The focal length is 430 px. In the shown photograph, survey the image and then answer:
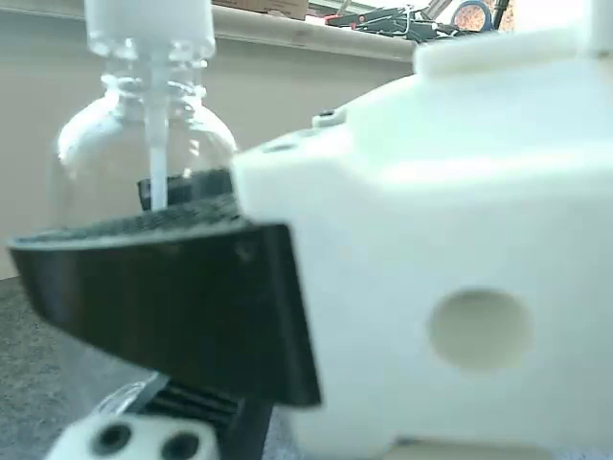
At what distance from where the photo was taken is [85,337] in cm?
6.5

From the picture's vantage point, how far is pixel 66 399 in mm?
286

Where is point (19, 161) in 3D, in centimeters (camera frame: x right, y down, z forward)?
(-25.8, -6.1, 39.1)

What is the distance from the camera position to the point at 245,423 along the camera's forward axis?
0.09 m

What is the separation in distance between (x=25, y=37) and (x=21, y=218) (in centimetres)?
16.0

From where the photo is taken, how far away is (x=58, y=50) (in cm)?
38.1

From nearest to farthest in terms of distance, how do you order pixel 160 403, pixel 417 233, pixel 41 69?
pixel 417 233 < pixel 160 403 < pixel 41 69

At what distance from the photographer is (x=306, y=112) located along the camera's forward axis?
564mm

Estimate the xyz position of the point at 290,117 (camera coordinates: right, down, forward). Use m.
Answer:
(-0.020, -0.143, 0.552)

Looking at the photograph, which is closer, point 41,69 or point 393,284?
point 393,284

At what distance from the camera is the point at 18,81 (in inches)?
14.58

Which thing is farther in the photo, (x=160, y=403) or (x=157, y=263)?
(x=160, y=403)

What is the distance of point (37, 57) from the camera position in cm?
37.3

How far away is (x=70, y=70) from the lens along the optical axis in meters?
0.39

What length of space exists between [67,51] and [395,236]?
0.43 m

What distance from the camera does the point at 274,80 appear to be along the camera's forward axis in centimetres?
52.0

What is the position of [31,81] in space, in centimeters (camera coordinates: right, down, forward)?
(-23.9, -12.8, 37.6)

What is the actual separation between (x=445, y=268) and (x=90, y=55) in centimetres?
44.0

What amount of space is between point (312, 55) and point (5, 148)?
34.8 cm

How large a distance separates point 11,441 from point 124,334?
0.26 m

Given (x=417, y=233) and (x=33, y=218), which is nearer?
(x=417, y=233)

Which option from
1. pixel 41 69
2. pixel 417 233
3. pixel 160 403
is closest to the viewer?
pixel 417 233
